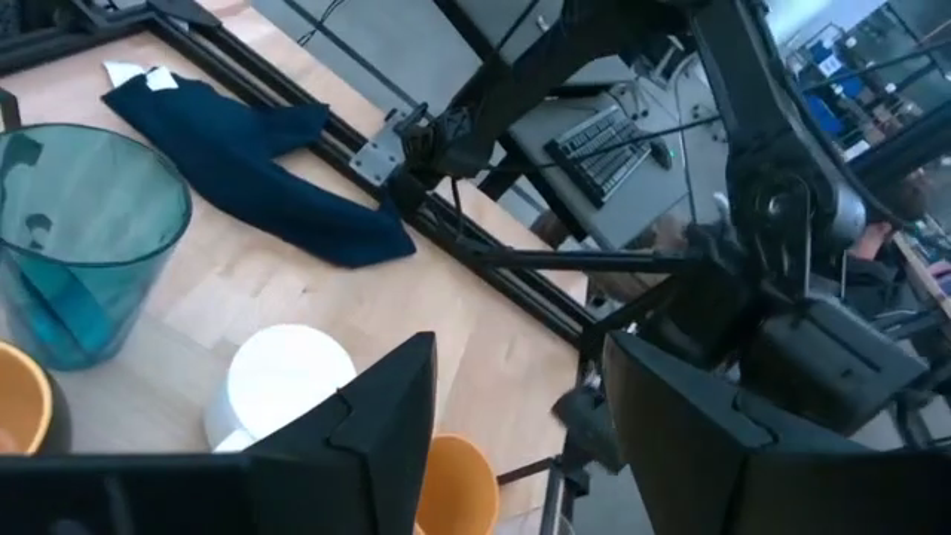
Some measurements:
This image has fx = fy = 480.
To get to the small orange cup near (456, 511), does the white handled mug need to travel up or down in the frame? down
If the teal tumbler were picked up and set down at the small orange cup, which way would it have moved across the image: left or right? right
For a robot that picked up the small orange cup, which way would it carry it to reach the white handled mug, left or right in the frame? left
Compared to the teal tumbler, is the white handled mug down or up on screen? down
